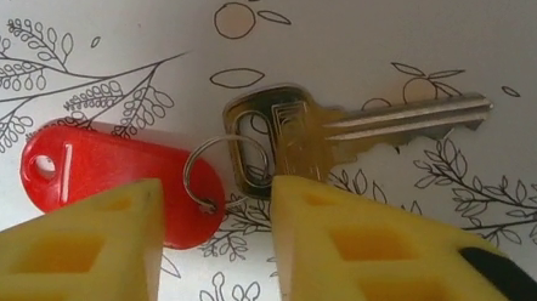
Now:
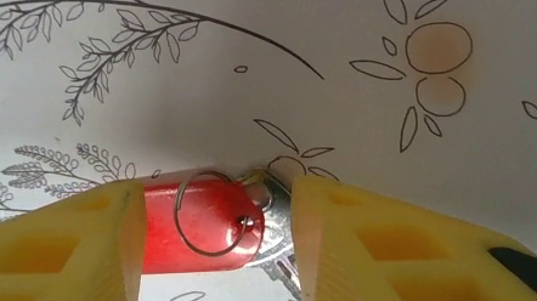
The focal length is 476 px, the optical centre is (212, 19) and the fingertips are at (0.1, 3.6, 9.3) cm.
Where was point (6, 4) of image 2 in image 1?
out of view
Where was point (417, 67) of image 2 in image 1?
out of view
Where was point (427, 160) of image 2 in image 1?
out of view
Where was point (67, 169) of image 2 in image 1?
out of view
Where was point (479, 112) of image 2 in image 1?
out of view
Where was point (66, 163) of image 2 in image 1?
out of view
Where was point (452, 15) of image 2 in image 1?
out of view
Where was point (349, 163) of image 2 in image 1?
[300, 2]
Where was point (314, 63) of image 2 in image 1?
out of view
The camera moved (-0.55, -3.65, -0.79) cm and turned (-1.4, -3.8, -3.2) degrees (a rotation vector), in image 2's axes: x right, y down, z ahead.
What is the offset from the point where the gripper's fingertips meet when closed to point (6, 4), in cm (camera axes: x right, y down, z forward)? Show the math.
Same point in image 1: out of view, so can't triangulate
Estimated depth ~ 12.0 cm
Right of the camera = (x - centre x) * depth / focal length = (6 - 212) * 12.0 / 476 = -5.2 cm
Down from the camera = (y - centre y) * depth / focal length = (4 - 19) * 12.0 / 476 = -0.4 cm
Offset = (right, down, depth) - fingertips = (-5.2, -0.4, 12.0) - (0.1, 3.6, 9.3) = (-5.3, -4.0, 2.7) cm
Is that point where the fingertips would close? no
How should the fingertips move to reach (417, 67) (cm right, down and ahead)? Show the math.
Same point in image 1: out of view, so can't triangulate
Estimated depth ~ 9.8 cm
Right of the camera = (x - centre x) * depth / focal length = (417 - 212) * 9.8 / 476 = 4.2 cm
Down from the camera = (y - centre y) * depth / focal length = (67 - 19) * 9.8 / 476 = 1.0 cm
Offset = (right, down, depth) - fingertips = (4.2, 1.0, 9.8) - (0.1, 3.6, 9.3) = (4.1, -2.6, 0.5) cm
Is that point where the fingertips would close? no
